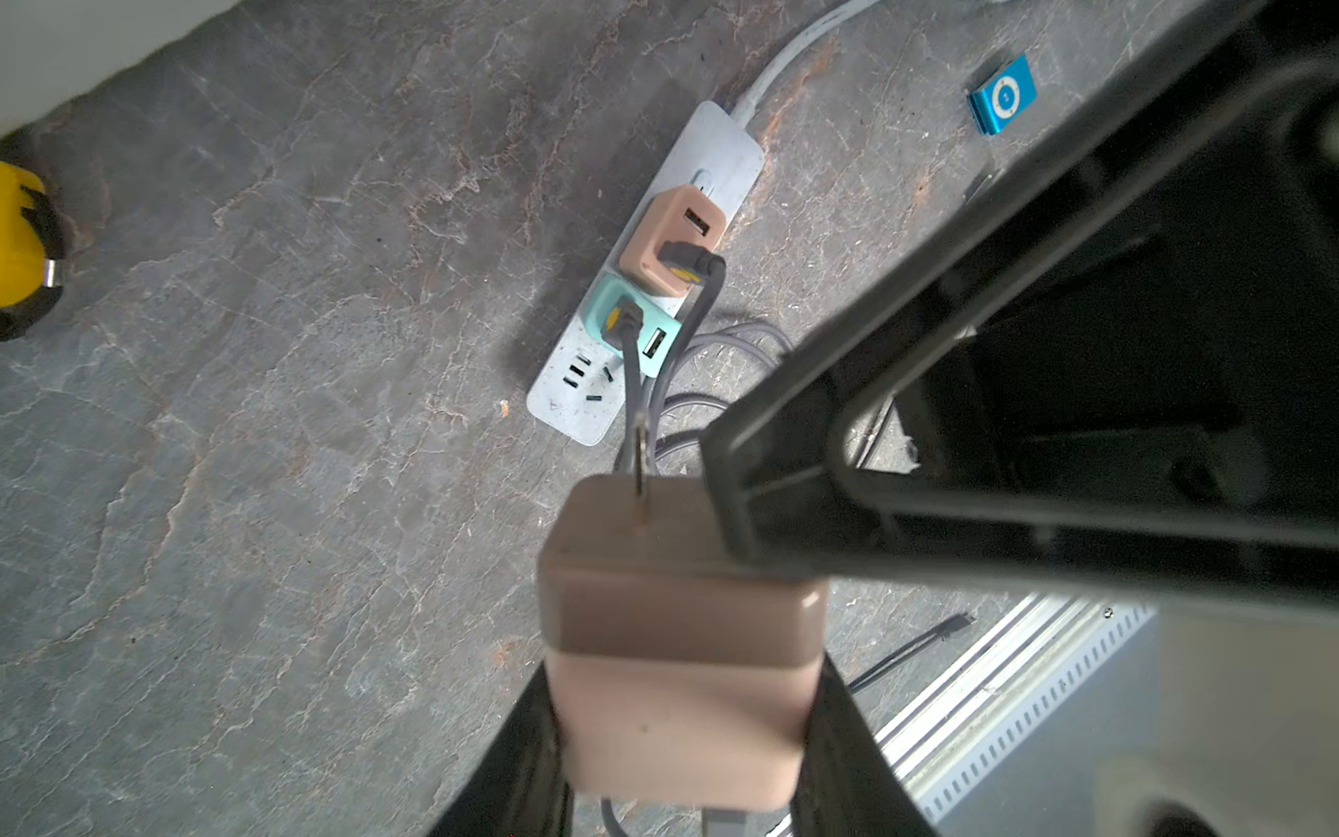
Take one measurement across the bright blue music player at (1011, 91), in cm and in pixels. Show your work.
Real size ≈ 4.3 cm
Endpoints: (976, 119), (1032, 76)
Apparent size = √((1032 - 976)² + (119 - 76)²) = 71 px
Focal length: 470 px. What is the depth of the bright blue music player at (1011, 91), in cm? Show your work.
Depth = focal length × real size / apparent size = 470 × 4.3 / 71 = 28.5 cm
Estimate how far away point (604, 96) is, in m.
0.24
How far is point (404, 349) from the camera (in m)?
0.24
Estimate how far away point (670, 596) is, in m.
0.06
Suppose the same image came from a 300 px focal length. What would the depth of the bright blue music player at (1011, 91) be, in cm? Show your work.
Depth = focal length × real size / apparent size = 300 × 4.3 / 71 = 18.2 cm
